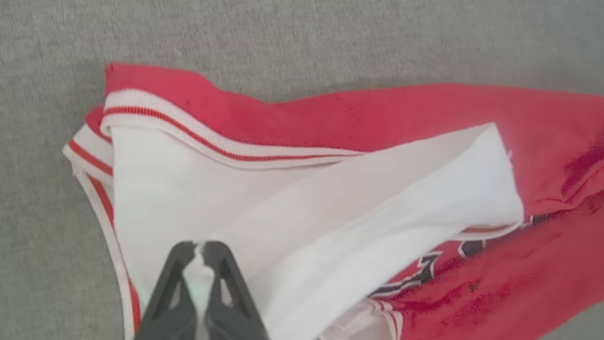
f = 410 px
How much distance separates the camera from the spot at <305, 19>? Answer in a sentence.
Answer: The range from the camera to the spot at <305, 19> is 24.1 centimetres.
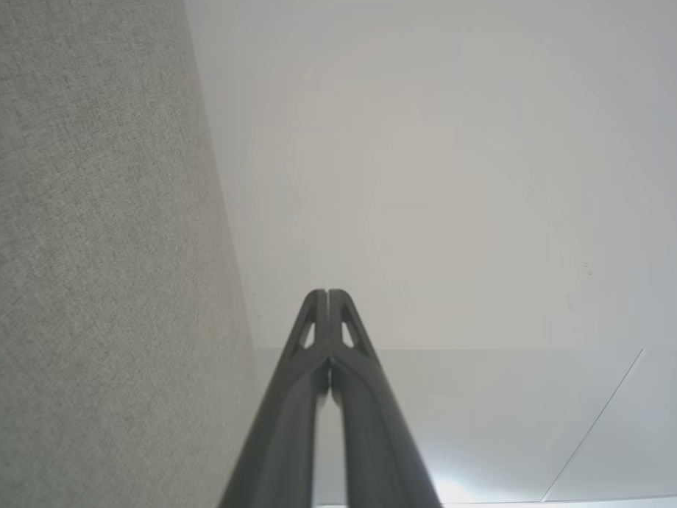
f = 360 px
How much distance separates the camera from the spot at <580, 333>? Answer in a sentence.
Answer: The range from the camera to the spot at <580, 333> is 61.3 centimetres.
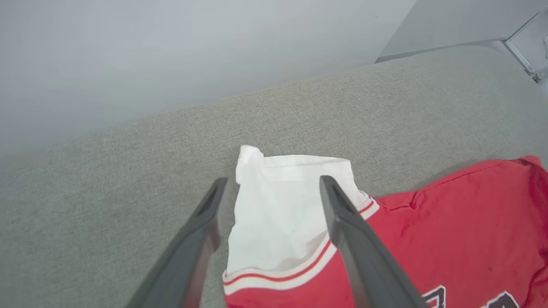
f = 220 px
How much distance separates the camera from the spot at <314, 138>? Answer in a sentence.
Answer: The range from the camera to the spot at <314, 138> is 27.9 centimetres.
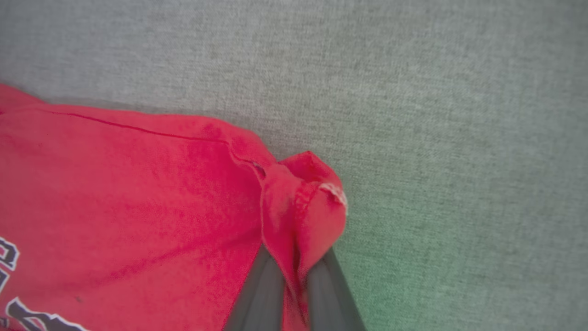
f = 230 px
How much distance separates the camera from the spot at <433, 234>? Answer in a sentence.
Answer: The range from the camera to the spot at <433, 234> is 9.8 centimetres.
